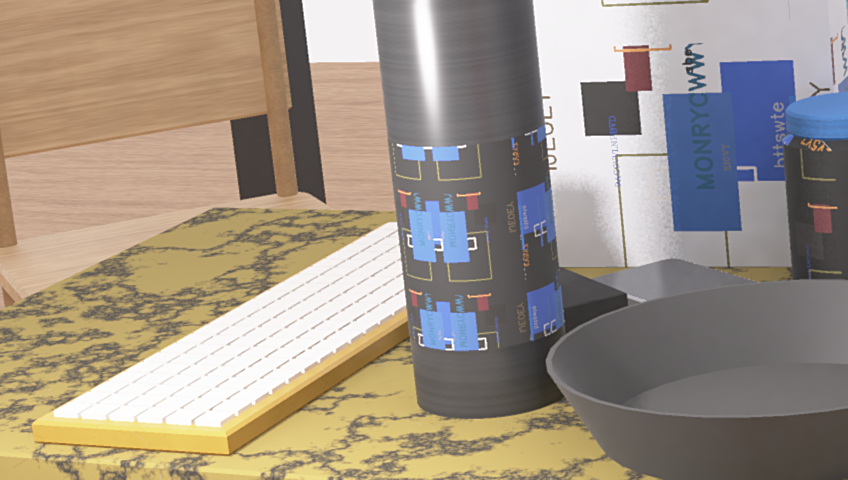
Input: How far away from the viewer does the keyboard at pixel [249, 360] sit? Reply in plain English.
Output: Depth: 1.54m.
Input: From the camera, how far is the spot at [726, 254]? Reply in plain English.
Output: 1.69m, roughly.
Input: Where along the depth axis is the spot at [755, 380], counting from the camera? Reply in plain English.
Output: Looks like 1.44m.
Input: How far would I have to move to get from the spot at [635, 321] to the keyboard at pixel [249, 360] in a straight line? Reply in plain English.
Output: Close to 0.24m.
